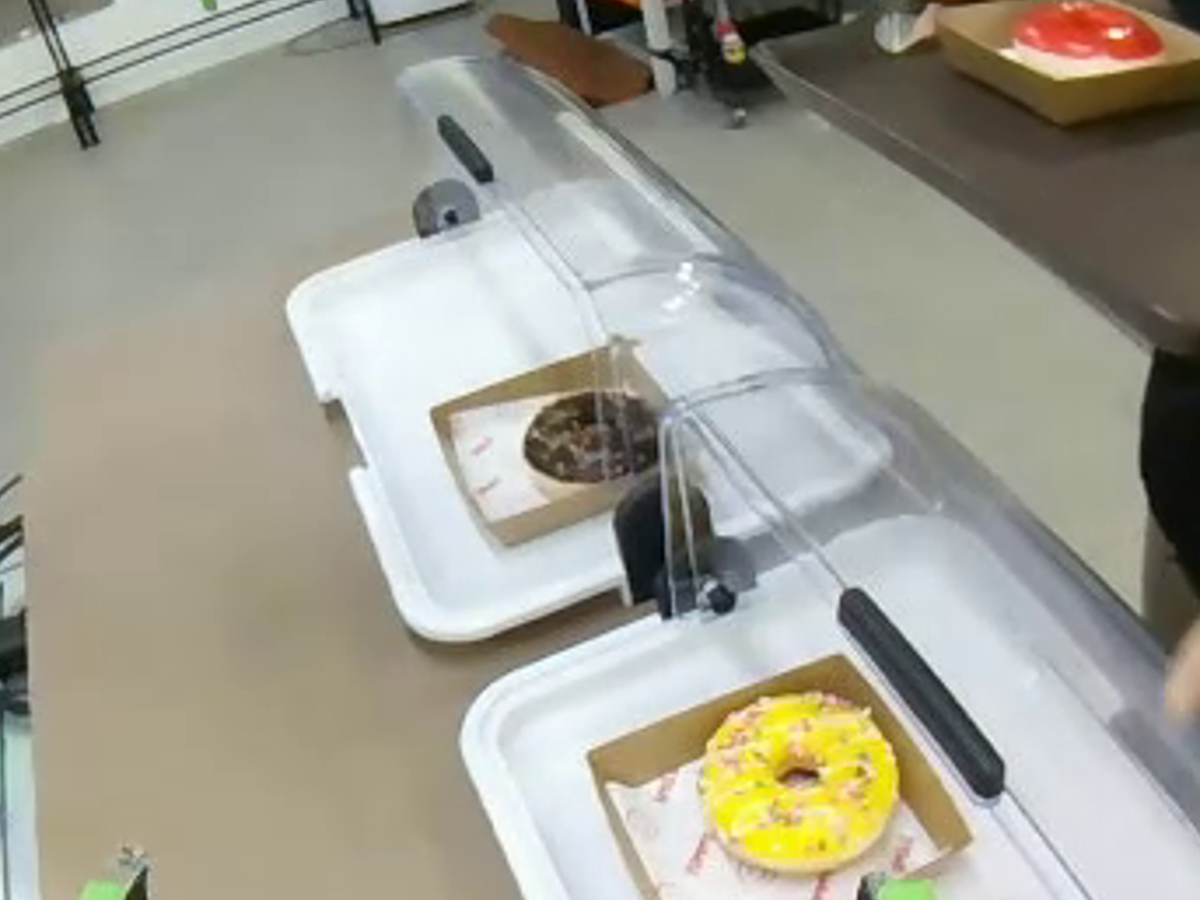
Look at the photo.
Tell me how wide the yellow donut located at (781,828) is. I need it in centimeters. 9.3 centimetres.
